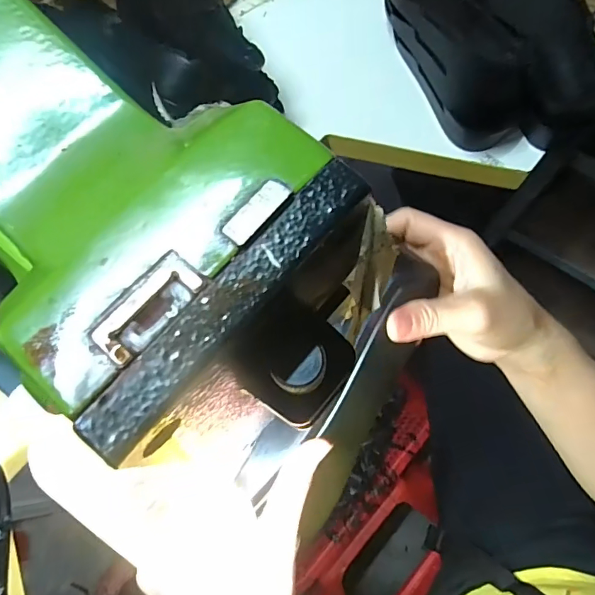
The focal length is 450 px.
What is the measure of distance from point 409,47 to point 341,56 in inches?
3.63

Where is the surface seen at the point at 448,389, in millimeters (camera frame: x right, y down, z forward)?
(194, 118, 583)

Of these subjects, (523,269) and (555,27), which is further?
(523,269)

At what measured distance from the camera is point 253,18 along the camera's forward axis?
1.871 ft

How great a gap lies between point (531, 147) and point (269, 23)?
35.4cm

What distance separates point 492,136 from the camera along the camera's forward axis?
0.486 m

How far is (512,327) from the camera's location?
0.899ft

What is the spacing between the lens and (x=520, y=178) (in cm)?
49.8

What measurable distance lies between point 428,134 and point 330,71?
14.9 centimetres

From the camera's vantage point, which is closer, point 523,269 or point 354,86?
point 354,86

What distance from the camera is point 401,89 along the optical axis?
54.2 centimetres

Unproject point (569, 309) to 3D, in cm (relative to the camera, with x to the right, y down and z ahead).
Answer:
(61.8, 2.6, 102.3)

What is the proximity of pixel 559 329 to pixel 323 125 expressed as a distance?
355mm

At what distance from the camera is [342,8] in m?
0.576

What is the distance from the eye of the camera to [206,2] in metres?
0.508

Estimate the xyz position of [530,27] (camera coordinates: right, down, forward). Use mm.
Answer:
(255, -296, 486)

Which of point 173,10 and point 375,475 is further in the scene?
point 375,475

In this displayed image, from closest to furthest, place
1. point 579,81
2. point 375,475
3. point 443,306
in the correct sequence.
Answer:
point 443,306
point 579,81
point 375,475

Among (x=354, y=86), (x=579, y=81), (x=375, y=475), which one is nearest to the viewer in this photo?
(x=579, y=81)

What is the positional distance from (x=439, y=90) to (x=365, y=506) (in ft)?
2.552

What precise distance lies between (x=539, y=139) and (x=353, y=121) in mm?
207

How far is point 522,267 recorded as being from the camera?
1.025 meters

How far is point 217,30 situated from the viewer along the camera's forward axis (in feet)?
1.577
